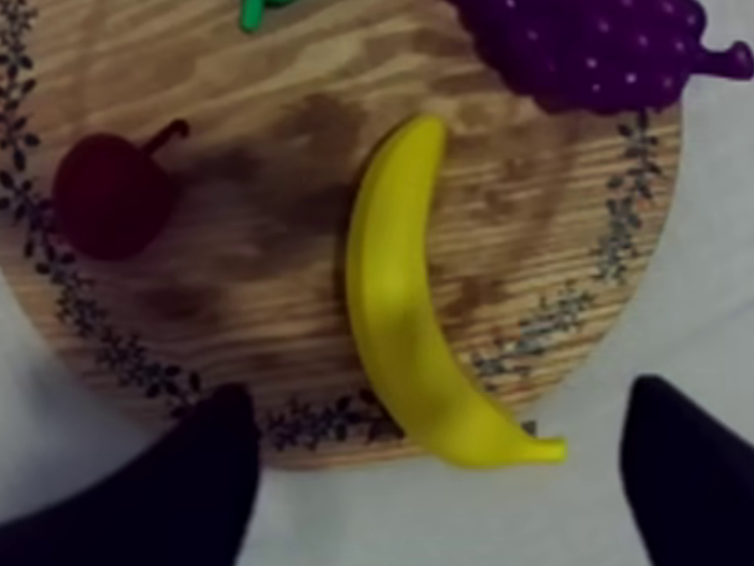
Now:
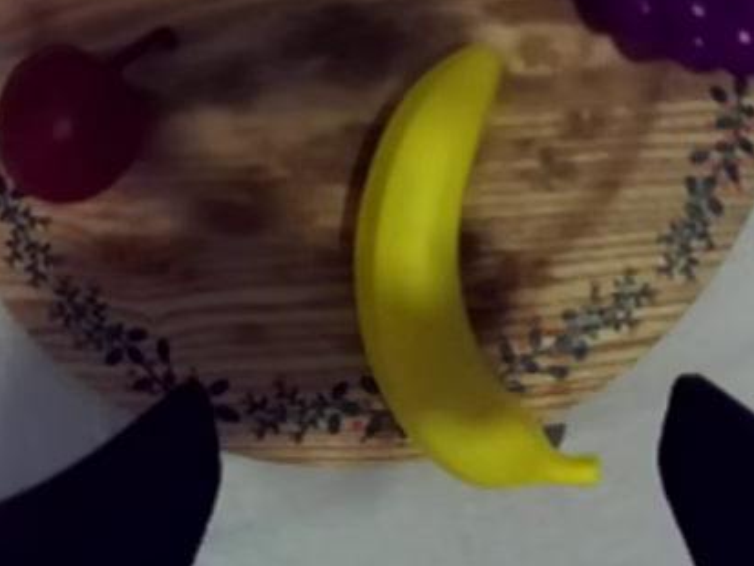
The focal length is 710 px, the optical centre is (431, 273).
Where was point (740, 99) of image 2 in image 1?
[643, 132]
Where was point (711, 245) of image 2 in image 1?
[635, 253]
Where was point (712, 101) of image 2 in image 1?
[620, 136]
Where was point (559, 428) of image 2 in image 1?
[532, 423]
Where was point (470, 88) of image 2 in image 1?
[422, 147]
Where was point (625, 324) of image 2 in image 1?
[572, 325]
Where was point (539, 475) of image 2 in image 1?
[517, 456]
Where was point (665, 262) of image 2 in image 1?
[599, 271]
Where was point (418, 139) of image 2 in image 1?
[387, 189]
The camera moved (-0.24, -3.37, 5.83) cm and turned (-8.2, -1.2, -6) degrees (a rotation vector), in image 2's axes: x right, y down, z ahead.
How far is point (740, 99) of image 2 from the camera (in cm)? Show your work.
Match in image 1: (643, 132)
Lens distortion: too large to triangulate
Depth: about 24.4 cm
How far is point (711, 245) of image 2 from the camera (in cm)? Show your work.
Match in image 1: (635, 253)
Lens distortion: too large to triangulate
Depth: about 25.5 cm
